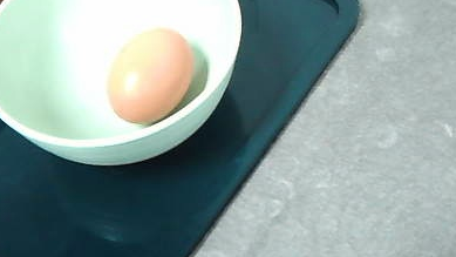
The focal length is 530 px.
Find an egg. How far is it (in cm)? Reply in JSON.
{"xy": [150, 75], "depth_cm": 27.0}
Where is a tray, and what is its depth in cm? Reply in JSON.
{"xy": [68, 249], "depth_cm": 27.5}
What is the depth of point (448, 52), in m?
0.304
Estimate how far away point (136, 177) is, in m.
0.290
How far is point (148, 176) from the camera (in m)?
0.289
